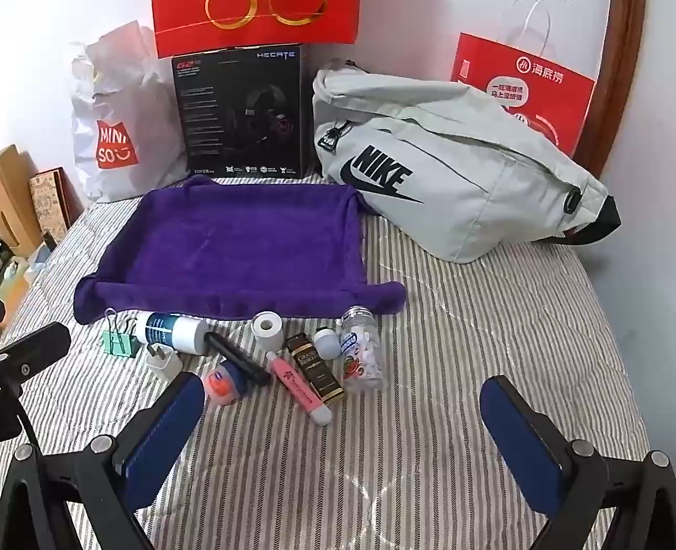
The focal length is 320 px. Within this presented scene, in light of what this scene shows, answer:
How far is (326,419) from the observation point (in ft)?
0.842

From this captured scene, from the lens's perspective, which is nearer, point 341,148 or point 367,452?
point 367,452

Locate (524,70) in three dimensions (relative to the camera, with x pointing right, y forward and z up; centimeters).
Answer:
(27.6, 35.2, 30.8)

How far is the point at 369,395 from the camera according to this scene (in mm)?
283

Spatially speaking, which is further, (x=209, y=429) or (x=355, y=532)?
(x=209, y=429)

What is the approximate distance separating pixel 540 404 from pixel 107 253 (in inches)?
21.57

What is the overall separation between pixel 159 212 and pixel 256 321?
0.937 feet

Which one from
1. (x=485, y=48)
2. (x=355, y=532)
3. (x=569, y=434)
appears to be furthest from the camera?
(x=485, y=48)

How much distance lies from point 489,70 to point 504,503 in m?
0.527

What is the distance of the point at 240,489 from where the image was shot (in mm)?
214

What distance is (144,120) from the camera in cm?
40.0

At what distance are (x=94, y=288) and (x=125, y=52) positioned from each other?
352mm

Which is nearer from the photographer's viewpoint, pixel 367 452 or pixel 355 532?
pixel 355 532

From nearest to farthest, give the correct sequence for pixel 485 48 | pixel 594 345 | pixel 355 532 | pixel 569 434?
pixel 355 532 < pixel 569 434 < pixel 594 345 < pixel 485 48

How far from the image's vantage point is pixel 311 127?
497mm

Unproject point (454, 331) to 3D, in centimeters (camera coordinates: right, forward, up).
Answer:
(12.6, 33.2, -6.1)

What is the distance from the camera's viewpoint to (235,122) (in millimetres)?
464

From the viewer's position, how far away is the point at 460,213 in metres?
0.346

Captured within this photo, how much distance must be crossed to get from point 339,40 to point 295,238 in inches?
11.34

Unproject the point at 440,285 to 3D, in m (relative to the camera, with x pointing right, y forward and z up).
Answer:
(0.124, 0.379, -0.013)

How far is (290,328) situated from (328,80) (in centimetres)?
34.1

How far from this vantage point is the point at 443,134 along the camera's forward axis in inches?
13.90

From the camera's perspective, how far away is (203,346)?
297 millimetres
